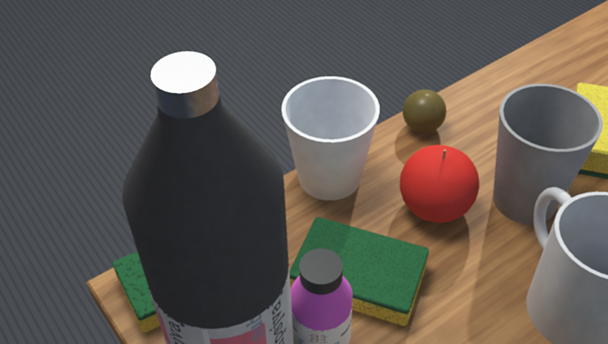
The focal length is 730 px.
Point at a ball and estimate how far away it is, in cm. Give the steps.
Location: (424, 111)
Endpoints: (403, 111), (446, 111)
Size in pixels = 446 - 403 = 43 px
Real size: about 4.3 cm
Depth = focal length * real size / size in pixels = 730 * 4.3 / 43 = 73.0 cm
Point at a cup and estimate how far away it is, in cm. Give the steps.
Location: (330, 120)
Endpoints: (307, 192), (339, 77)
Size in pixels = sqrt((339 - 307)^2 + (192 - 77)^2) = 119 px
Real size: about 11.3 cm
Depth = focal length * real size / size in pixels = 730 * 11.3 / 119 = 69.3 cm
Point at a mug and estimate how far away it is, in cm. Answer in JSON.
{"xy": [562, 279], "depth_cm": 53.7}
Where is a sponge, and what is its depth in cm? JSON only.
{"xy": [371, 267], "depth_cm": 60.9}
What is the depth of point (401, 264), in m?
0.610
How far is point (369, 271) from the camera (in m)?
0.607
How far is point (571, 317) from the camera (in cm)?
55.2
